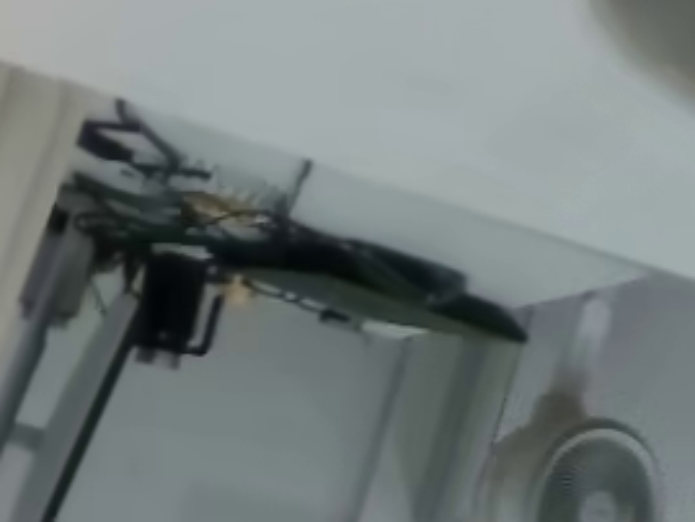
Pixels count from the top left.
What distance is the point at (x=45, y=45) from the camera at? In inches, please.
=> 23.9
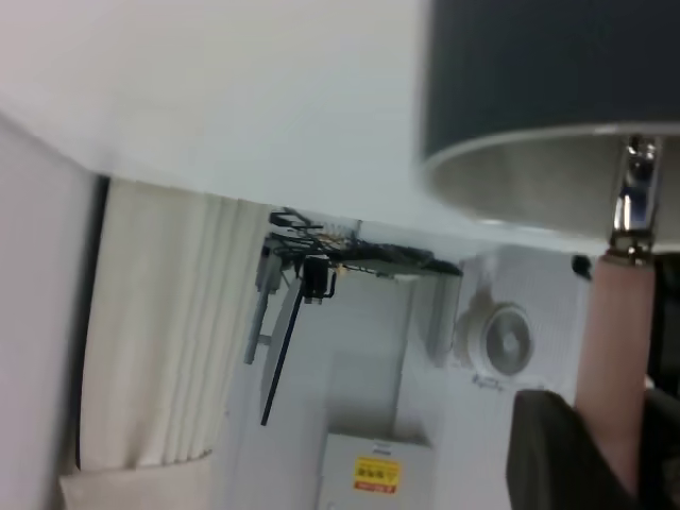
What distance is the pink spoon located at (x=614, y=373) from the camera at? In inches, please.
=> 4.8
